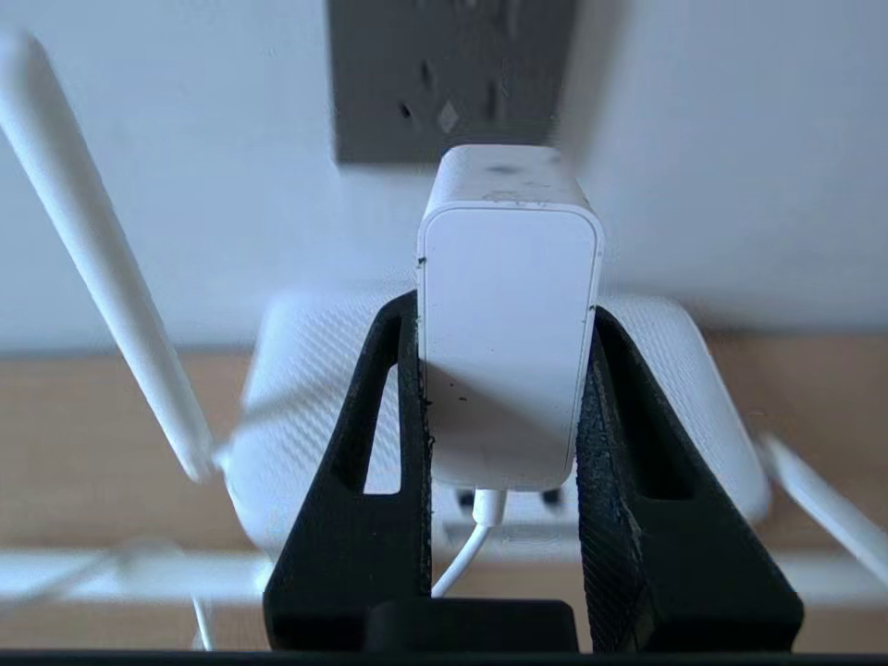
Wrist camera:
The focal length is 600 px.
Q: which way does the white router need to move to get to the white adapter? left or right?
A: left
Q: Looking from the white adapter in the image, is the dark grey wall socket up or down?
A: up
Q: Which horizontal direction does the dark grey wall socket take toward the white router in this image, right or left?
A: right
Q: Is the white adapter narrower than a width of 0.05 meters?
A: yes
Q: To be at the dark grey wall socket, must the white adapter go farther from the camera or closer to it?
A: farther
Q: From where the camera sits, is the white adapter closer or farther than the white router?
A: closer
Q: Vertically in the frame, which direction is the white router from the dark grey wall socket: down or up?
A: down
